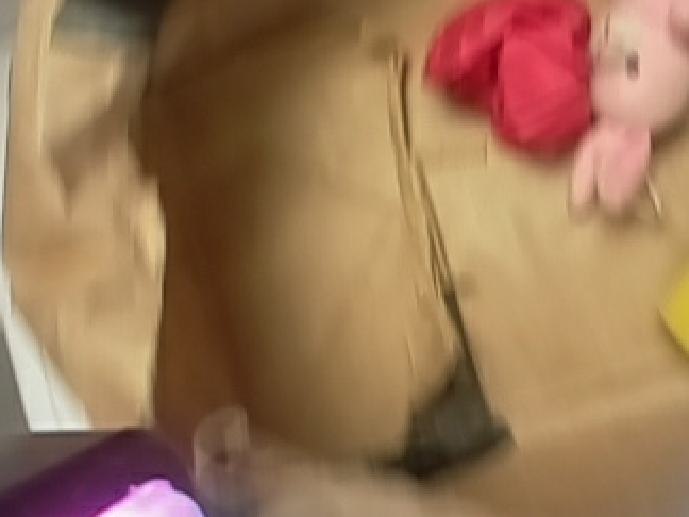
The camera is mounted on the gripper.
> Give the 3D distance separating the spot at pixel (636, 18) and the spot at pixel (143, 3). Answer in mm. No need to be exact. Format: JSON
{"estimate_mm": 141}
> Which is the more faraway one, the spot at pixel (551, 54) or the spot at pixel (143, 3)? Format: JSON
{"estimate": "spot at pixel (551, 54)"}
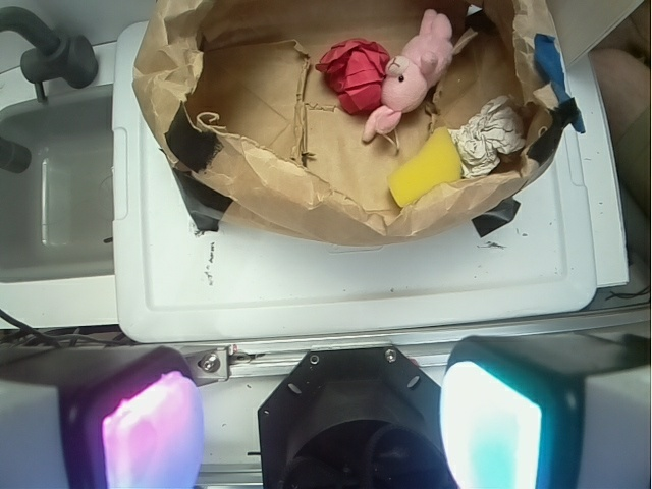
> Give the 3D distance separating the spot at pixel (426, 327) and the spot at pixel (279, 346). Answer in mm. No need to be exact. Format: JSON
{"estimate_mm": 122}
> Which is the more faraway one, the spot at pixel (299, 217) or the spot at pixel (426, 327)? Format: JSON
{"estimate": "spot at pixel (426, 327)"}
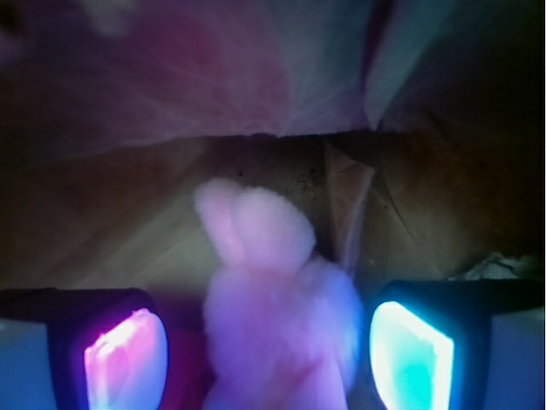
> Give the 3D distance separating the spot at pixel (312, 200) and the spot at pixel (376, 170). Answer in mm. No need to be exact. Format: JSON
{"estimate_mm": 26}
